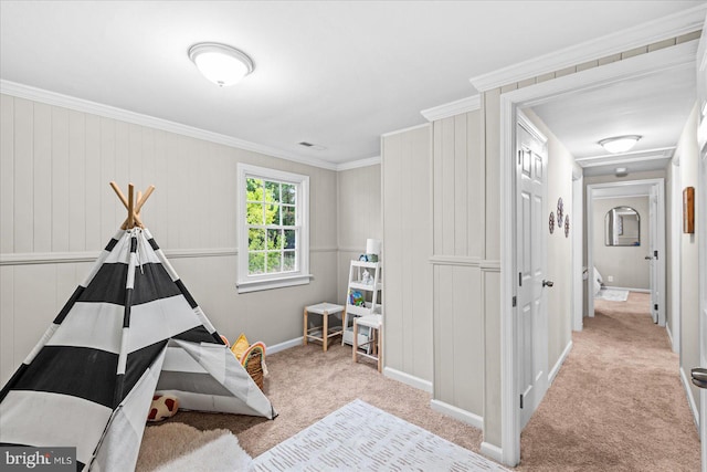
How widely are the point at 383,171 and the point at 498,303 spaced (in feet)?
5.79

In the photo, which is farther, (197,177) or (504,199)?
(197,177)

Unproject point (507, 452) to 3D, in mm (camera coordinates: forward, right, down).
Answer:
(2098, 951, 1336)

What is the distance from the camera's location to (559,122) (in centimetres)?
302

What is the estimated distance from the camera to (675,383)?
3203mm

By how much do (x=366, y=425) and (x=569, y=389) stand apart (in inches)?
77.1

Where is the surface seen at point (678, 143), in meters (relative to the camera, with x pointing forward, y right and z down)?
(3.60, 3.45, -0.98)

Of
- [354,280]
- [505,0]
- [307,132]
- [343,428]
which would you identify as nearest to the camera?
[505,0]

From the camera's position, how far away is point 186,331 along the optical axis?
2303 mm

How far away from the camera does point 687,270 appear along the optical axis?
284 centimetres

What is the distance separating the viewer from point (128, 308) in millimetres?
1996

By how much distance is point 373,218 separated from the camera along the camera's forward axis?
14.6 ft

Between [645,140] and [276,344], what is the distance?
15.5 ft

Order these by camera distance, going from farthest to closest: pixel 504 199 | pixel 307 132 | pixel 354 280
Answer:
pixel 354 280 → pixel 307 132 → pixel 504 199

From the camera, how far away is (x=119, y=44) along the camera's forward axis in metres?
1.85

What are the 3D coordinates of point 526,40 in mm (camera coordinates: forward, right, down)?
(1805, 918, -1038)

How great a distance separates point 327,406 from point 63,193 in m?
2.64

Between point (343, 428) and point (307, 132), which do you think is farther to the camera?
point (307, 132)

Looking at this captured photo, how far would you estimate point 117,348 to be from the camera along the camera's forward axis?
1956 mm

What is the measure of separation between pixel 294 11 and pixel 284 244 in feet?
10.0

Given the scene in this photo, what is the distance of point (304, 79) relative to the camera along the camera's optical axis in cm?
227

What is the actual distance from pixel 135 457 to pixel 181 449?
1.63 ft

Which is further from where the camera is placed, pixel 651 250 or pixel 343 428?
pixel 651 250
